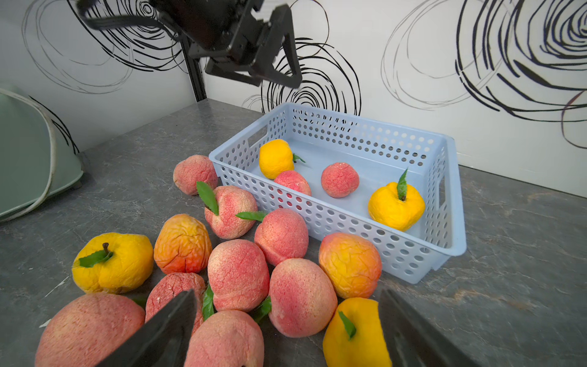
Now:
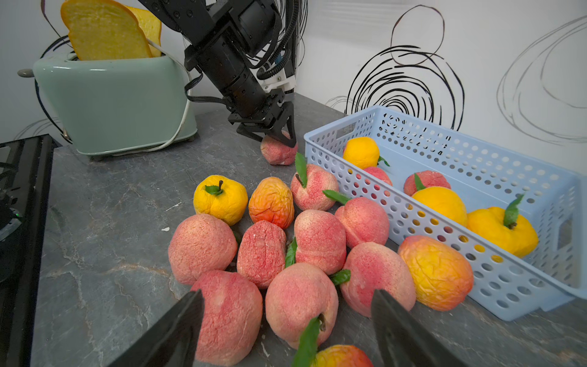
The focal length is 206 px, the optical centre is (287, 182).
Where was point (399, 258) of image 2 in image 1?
[314, 269]
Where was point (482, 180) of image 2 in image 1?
[384, 155]
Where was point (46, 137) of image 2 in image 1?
out of view
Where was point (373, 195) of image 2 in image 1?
[289, 203]
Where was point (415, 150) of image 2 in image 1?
[327, 139]
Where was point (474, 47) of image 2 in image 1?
[355, 35]
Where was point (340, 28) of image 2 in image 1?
hidden
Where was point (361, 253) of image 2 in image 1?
[277, 279]
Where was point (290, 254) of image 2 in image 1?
[208, 303]
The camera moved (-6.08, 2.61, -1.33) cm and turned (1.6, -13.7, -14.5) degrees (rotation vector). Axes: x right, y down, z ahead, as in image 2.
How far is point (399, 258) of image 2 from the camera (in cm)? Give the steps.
Same point in image 1: (314, 269)
Lens distortion: small, but non-square pixels can throw off triangulation
Estimated depth ≈ 20.7 cm
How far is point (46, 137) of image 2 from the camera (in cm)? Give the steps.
Same point in image 1: out of view, so can't triangulate
Estimated depth ≈ 47.8 cm
